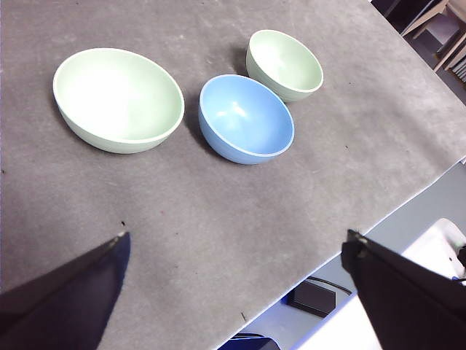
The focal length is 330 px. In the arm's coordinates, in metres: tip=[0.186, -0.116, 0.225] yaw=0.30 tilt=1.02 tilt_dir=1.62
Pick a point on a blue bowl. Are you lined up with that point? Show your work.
Blue bowl: pixel (247, 119)
Spot straight below the gripper: (148, 338)
Gap right in the picture ≈ 0.098 m
Gap up in the picture ≈ 0.298 m
Picture right, in the arm's axes = (cos(yaw), sin(yaw)) = (cos(0.30), sin(0.30)) = (0.955, 0.296)
Picture up, in the arm's axes = (-sin(yaw), cos(yaw)) = (-0.296, 0.955)
Move = gap right · picture right + gap up · picture up = 0.098 · (0.955, 0.296) + 0.298 · (-0.296, 0.955) = (0.005, 0.314) m
Target = tip + move = (0.186, -0.116) + (0.005, 0.314) = (0.191, 0.198) m
Length of the move = √(0.005² + 0.314²) = 0.314 m
Lined up (within 0.02 m)? 0.314 ≥ 0.02, so no
